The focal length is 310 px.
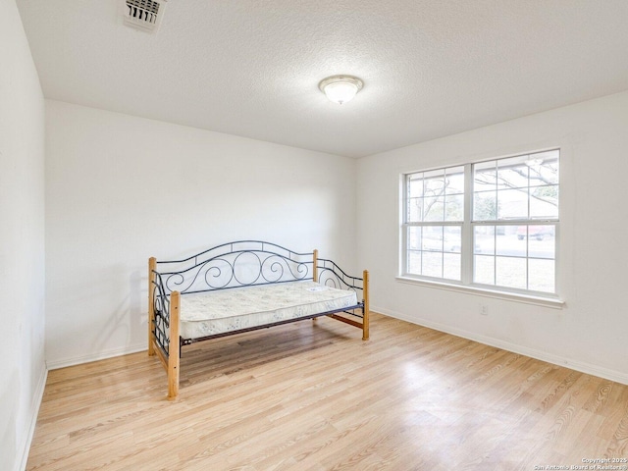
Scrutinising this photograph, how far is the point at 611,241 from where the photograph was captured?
8.39 ft

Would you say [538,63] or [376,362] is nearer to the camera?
[538,63]

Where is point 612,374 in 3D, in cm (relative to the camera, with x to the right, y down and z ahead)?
(247, 115, 254)

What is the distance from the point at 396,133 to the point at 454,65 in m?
1.54

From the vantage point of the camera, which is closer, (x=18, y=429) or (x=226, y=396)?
(x=18, y=429)

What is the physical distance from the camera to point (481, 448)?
5.75 feet

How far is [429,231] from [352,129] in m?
1.68

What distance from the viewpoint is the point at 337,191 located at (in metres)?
4.71

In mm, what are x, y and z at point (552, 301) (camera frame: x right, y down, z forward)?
(2232, 619, 2873)

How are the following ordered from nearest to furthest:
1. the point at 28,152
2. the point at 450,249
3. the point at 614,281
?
the point at 28,152 → the point at 614,281 → the point at 450,249

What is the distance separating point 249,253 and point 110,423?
7.12 feet

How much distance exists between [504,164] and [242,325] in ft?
10.3

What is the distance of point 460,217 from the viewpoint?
12.1 feet

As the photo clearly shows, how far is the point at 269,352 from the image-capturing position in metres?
3.11

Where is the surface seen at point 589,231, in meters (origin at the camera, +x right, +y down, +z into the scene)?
(2.39, -0.04, 2.68)

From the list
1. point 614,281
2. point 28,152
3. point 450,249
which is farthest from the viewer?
point 450,249

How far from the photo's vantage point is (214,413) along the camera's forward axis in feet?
6.82

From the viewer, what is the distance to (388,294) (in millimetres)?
4434

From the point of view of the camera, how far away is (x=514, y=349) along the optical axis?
3113mm

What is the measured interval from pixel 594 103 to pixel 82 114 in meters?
4.52

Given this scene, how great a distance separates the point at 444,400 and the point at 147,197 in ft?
10.6

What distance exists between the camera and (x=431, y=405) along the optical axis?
7.12 ft

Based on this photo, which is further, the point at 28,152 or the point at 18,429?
the point at 28,152
